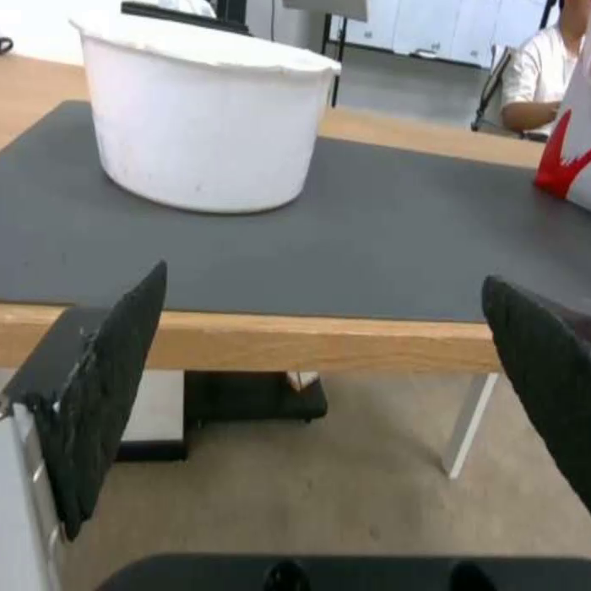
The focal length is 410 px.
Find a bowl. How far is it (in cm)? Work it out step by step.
Pixel: (203, 122)
Endpoints: (88, 85), (313, 149)
Span in the image = √((313 - 88)² + (149 - 85)²) = 234 px
True span ≈ 18.9 cm
Distance = focal length × true span / span in the image = 410 × 18.9 / 234 = 33.1 cm
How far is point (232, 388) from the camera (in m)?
1.298
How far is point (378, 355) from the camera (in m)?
0.282
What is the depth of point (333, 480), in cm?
117.5
